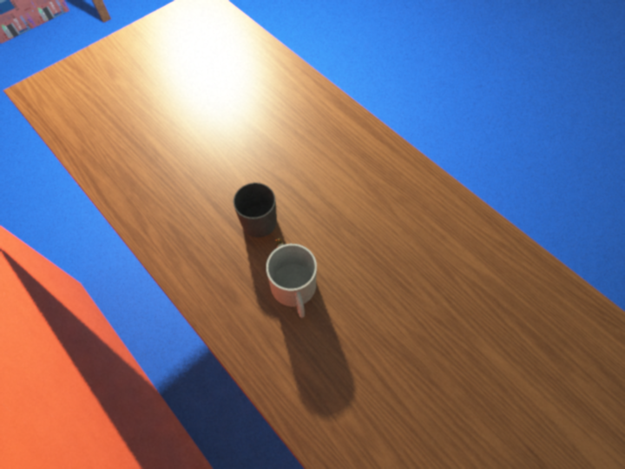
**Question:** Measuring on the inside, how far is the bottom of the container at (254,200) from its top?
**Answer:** approximately 8.0 centimeters

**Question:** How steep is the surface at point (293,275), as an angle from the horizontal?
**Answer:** approximately 0 degrees

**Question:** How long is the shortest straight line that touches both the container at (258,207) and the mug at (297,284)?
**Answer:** approximately 7.4 centimeters

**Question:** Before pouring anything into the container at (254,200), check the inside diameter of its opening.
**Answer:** approximately 7.8 centimeters

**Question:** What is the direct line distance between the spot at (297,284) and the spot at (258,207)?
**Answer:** approximately 19.4 centimeters

